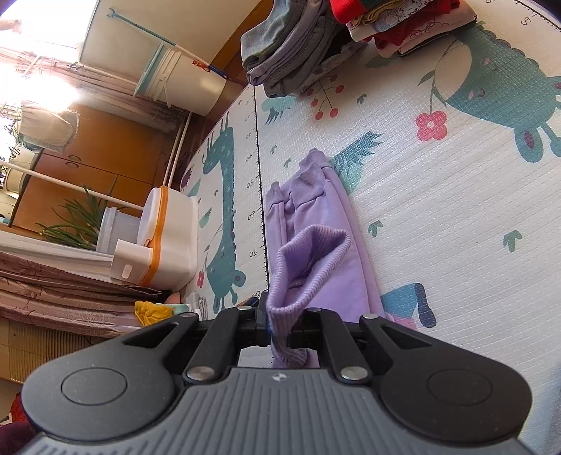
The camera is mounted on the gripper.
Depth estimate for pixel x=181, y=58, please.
Maybe 107.6 centimeters.
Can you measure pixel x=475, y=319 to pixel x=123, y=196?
Looks like 169.8 centimeters.
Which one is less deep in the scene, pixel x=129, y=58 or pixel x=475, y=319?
Pixel x=475, y=319, I think.
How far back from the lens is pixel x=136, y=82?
Estimated at 130.3 centimeters.
